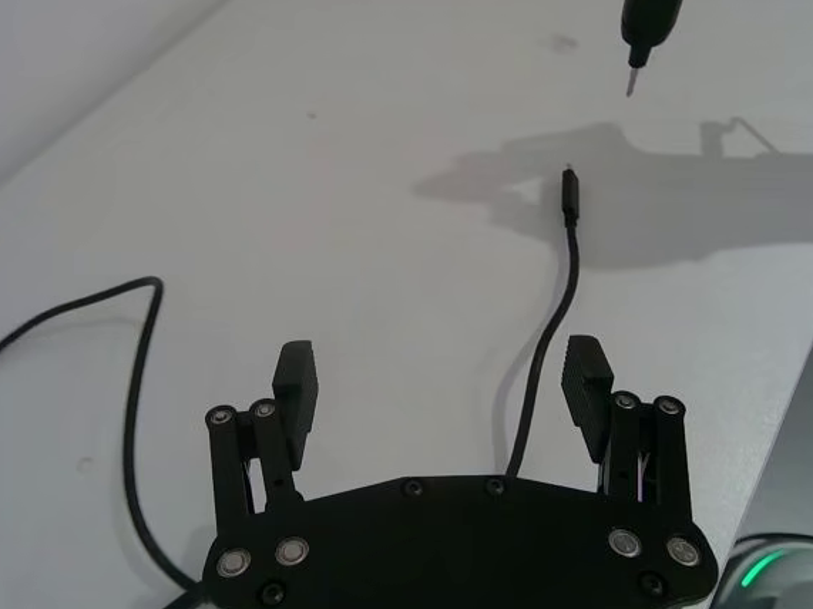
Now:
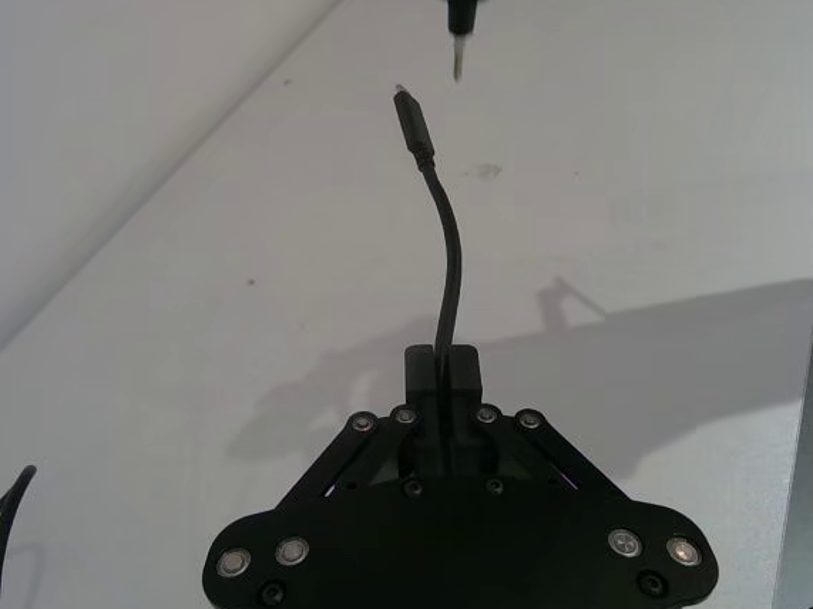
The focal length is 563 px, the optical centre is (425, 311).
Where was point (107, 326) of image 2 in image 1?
[186, 152]
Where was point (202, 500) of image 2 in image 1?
[271, 310]
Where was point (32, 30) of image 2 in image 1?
out of view
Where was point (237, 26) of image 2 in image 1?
out of view
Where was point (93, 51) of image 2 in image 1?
out of view
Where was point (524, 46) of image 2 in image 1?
out of view
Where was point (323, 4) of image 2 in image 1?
out of view
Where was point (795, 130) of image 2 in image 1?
out of view
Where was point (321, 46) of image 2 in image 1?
out of view
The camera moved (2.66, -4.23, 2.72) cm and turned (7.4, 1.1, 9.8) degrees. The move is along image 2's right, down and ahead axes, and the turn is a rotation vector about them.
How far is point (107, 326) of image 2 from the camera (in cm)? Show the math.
Same point in image 1: (186, 152)
Lens distortion: small
Without the rotation = (186, 152) rotated by (-7.4, -1.1, -9.8) degrees = (162, 270)
Parallax in y = 270 - 326 = -56 px
Pixels from centre = 270 - 311 = -41 px
Depth = (focal length * move down - pixels from centre * move ahead) / parallax = (563 * (-4.23) - (-41) * 2.72) / (-56) = (-2381.49 - (-111.52)) / (-56) = -2269.97 / (-56) = 40.5 cm
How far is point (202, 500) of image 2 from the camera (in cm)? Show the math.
Same point in image 1: (271, 310)
Lens distortion: small
Without the rotation = (271, 310) rotated by (-7.4, -1.1, -9.8) degrees = (266, 411)
Parallax in y = 411 - 500 = -89 px
Pixels from centre = 411 - 311 = 100 px
Depth = (focal length * move down - pixels from centre * move ahead) / parallax = (563 * (-4.23) - 100 * 2.72) / (-89) = (-2381.49 - 272) / (-89) = -2653.49 / (-89) = 29.8 cm
